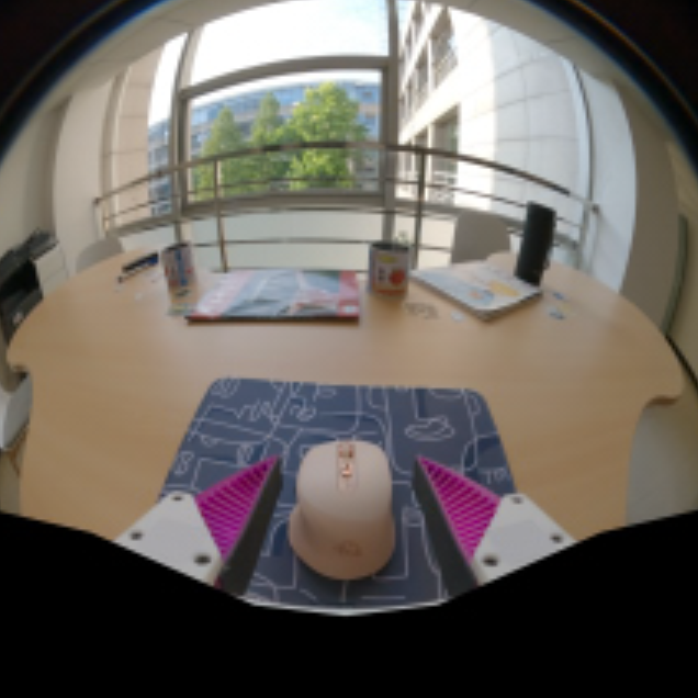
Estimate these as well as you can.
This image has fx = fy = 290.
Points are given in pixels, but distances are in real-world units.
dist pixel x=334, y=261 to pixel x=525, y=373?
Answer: approx. 173.0 centimetres
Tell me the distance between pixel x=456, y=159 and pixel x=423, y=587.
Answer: approx. 188.6 centimetres
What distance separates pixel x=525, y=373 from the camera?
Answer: approx. 33.0 centimetres
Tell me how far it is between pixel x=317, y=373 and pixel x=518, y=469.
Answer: approx. 23.6 centimetres
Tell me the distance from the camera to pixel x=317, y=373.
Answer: approx. 32.3 centimetres
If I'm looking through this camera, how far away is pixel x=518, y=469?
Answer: approx. 21.6 centimetres
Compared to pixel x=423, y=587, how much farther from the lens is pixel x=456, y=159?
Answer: approx. 122.6 centimetres
